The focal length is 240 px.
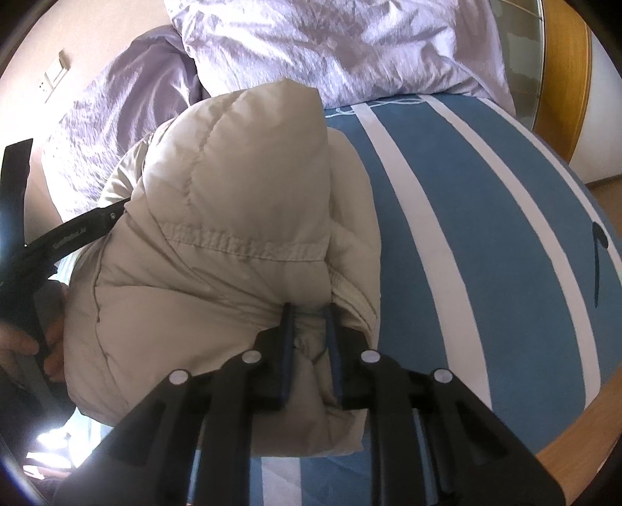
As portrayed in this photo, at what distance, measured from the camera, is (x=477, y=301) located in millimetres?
132

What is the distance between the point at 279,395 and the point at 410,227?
16.3cm

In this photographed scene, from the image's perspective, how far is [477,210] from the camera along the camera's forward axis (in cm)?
17.1

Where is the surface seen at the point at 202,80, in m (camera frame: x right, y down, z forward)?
(-0.189, -0.305, 0.310)

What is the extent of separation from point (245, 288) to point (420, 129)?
0.293 metres

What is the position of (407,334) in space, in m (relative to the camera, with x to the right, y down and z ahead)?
(0.063, 0.052, 0.137)

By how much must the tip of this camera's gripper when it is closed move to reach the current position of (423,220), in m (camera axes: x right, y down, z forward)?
(0.094, -0.064, 0.052)

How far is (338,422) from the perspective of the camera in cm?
8.7

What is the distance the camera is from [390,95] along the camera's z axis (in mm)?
324

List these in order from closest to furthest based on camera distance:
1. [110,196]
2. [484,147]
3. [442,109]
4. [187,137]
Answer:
1. [187,137]
2. [110,196]
3. [484,147]
4. [442,109]

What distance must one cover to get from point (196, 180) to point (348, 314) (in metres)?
0.092

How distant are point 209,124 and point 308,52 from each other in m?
0.273

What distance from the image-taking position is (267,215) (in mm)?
96

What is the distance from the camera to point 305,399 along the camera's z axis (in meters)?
0.083

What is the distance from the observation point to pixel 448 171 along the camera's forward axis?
0.671ft

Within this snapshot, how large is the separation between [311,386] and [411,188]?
0.189 m

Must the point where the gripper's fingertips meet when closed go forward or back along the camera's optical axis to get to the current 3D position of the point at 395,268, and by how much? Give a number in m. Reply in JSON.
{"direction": "forward", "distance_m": 0.036}

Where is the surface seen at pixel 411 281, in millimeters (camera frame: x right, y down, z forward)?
(71, 20, 156)

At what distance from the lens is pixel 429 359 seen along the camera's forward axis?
0.407 feet

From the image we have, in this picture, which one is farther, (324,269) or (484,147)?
(484,147)

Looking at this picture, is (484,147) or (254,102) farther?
(484,147)

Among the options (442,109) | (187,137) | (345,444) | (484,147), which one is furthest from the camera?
(442,109)

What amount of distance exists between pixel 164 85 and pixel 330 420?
532mm

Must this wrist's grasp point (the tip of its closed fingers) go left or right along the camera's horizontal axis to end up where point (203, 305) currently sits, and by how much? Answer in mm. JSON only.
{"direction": "left", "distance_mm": 51}

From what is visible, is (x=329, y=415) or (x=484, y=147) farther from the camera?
(x=484, y=147)

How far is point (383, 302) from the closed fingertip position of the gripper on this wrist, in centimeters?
5.5

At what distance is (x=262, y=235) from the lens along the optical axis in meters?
0.098
